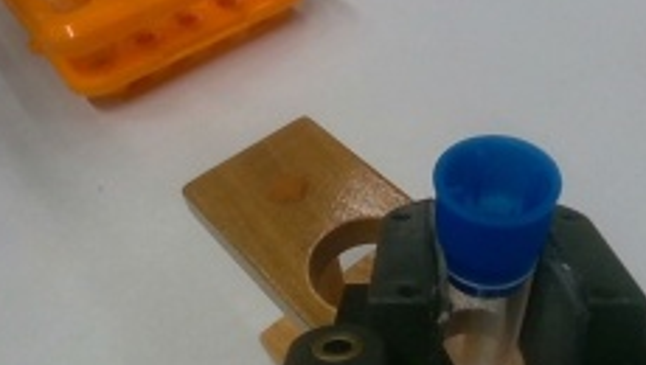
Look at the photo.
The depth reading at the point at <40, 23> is 27.5 centimetres.
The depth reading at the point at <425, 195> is 24.0 centimetres.
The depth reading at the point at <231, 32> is 31.3 centimetres.
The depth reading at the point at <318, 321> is 11.3 centimetres.
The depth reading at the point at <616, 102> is 25.7 centimetres.
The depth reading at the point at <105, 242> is 25.2 centimetres.
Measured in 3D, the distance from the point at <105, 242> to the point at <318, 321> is 16.2 centimetres.
